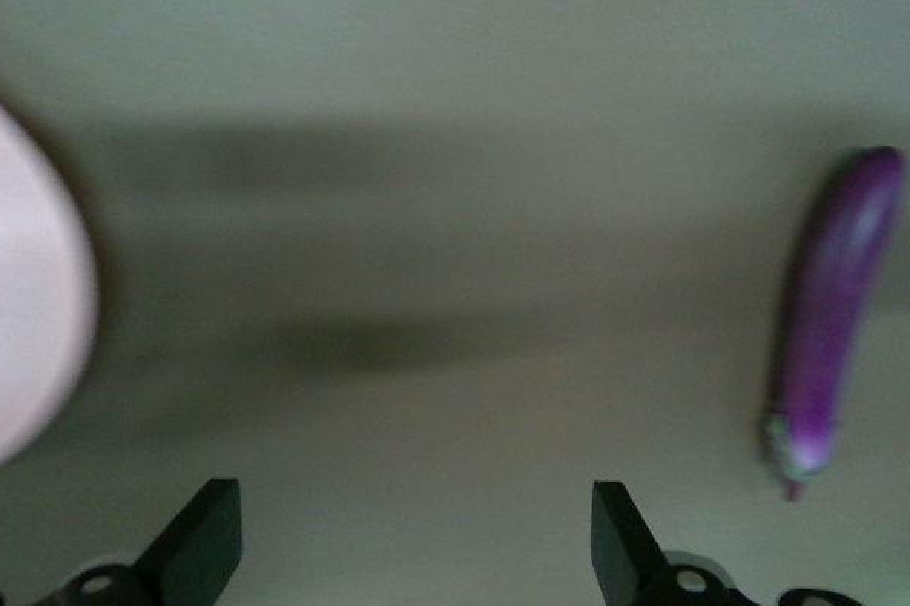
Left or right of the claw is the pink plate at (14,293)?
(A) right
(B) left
(B) left
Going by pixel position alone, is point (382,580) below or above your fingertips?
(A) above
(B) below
(B) below
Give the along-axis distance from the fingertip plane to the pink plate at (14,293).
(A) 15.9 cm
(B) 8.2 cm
(B) 8.2 cm
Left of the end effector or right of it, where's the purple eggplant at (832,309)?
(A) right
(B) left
(A) right
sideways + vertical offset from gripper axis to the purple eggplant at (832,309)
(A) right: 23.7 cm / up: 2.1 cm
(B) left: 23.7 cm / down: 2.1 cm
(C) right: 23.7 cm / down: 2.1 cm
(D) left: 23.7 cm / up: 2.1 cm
(A) right: 23.7 cm / up: 2.1 cm
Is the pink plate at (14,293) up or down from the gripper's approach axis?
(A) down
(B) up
(B) up
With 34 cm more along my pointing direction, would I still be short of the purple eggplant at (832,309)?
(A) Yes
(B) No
(B) No
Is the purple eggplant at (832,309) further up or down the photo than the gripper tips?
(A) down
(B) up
(B) up
